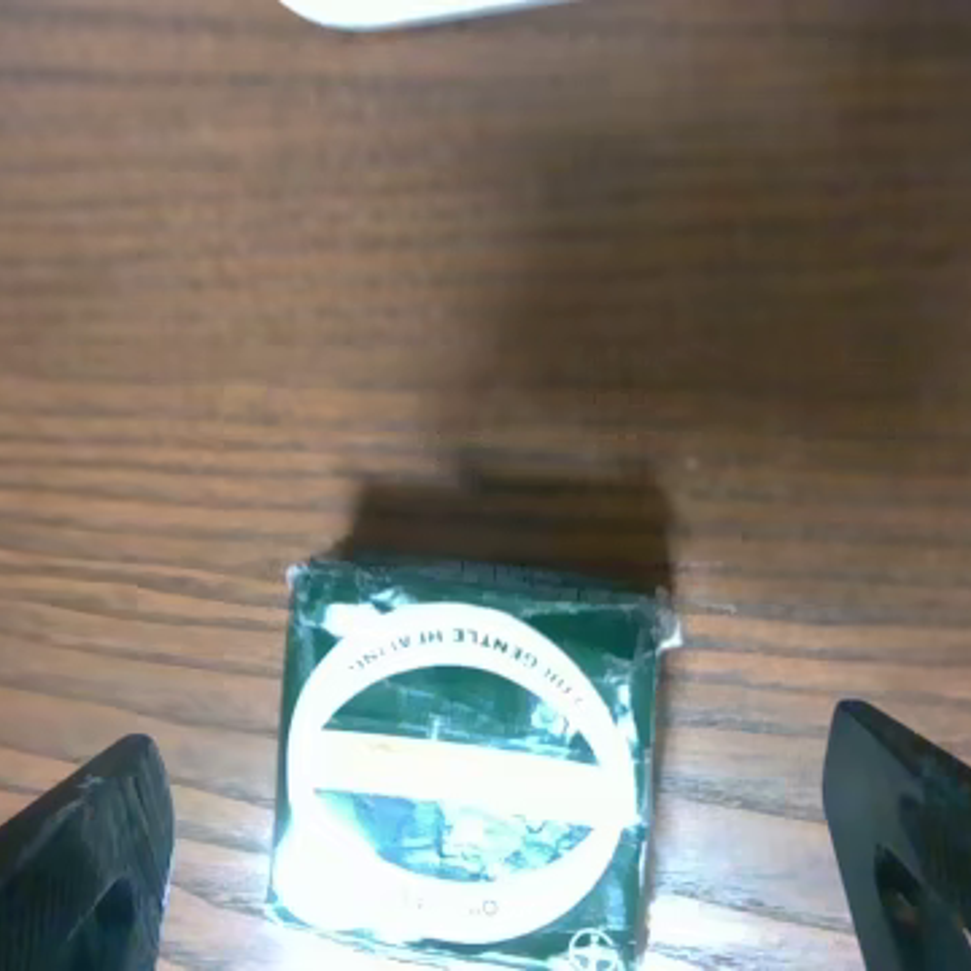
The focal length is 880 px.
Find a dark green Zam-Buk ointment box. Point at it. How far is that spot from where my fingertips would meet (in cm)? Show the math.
Where the fingertips would meet: pixel (472, 803), depth ≈ 9.5 cm
Dark green Zam-Buk ointment box: pixel (467, 729), depth ≈ 12.9 cm
Ahead = object depth − fingertip depth = 12.9 − 9.5 = 3.4 cm
Right of the fingertips ≈ -0.1 cm
Down from the fingertips ≈ 0.1 cm
Straight-line distance = √(ahead² + right² + down²) = √(3.4² + (-0.1)² + 0.1²) = 3.4 cm
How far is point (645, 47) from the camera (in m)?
0.16
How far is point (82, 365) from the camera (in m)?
0.18
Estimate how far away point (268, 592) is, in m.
0.17
